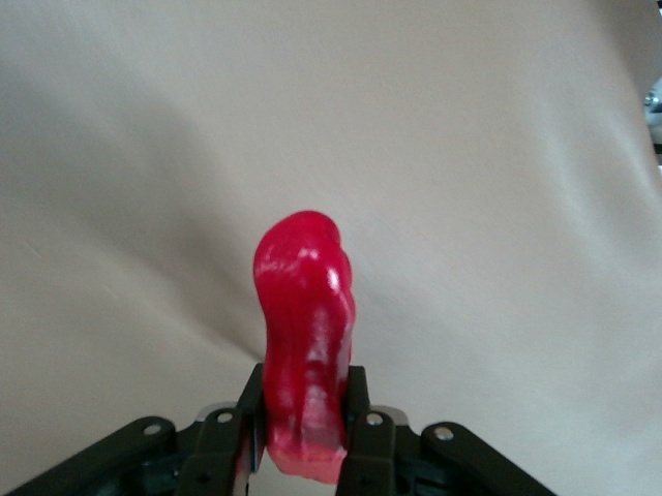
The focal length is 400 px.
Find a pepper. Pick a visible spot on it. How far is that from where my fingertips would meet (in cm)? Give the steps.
Where the fingertips would meet: pixel (309, 403), depth: about 16.4 cm
Pepper: pixel (302, 271), depth: about 11.0 cm
Ahead = object depth - fingertip depth = 11.0 - 16.4 = -5.4 cm
Right of the fingertips: about 0.2 cm
Down from the fingertips: about -5.7 cm
Distance = sqrt(ahead^2 + right^2 + down^2) = sqrt((-5.4)^2 + 0.2^2 + (-5.7)^2) = 7.9 cm
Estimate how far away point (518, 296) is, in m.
0.305
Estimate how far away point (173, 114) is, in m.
0.210
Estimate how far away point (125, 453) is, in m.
0.100
